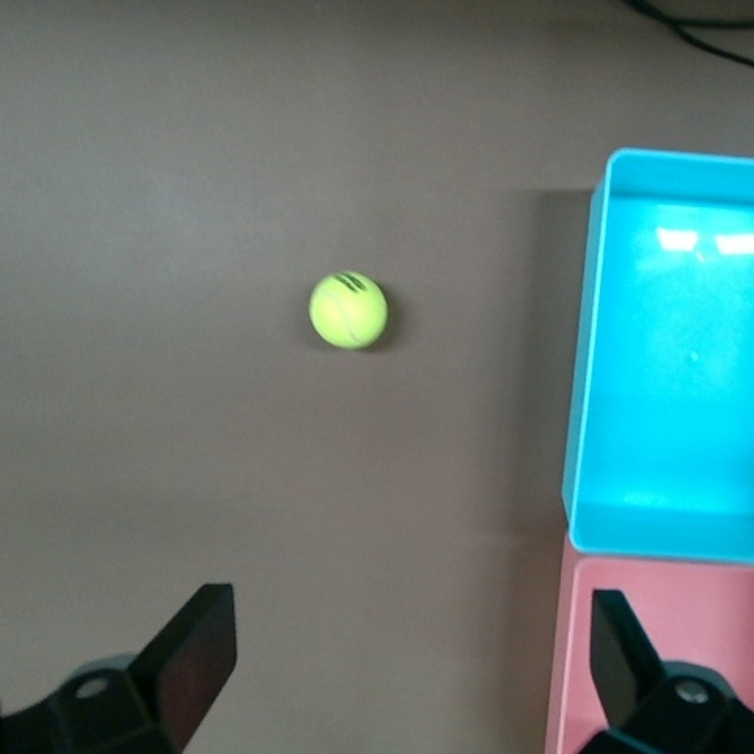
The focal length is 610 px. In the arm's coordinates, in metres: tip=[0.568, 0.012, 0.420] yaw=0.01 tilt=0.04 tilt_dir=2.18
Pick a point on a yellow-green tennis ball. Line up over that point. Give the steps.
Yellow-green tennis ball: pixel (347, 307)
Spot straight below the gripper: (451, 403)
Gap right in the image ≈ -0.085 m
Gap up in the image ≈ 0.091 m
Image right, in the arm's axes = (cos(yaw), sin(yaw)) = (cos(0.01), sin(0.01)) = (1.000, 0.010)
Image up, in the arm's axes = (-sin(yaw), cos(yaw)) = (-0.010, 1.000)
Move = gap right · image right + gap up · image up = -0.085 · (1.000, 0.010) + 0.091 · (-0.010, 1.000) = (-0.086, 0.090) m
Goal = tip + move = (0.568, 0.012) + (-0.086, 0.090) = (0.482, 0.102) m
Length of the move = √((-0.086)² + 0.090²) = 0.124 m
Lined up already (within 0.02 m)? 0.124 ≥ 0.02, so no
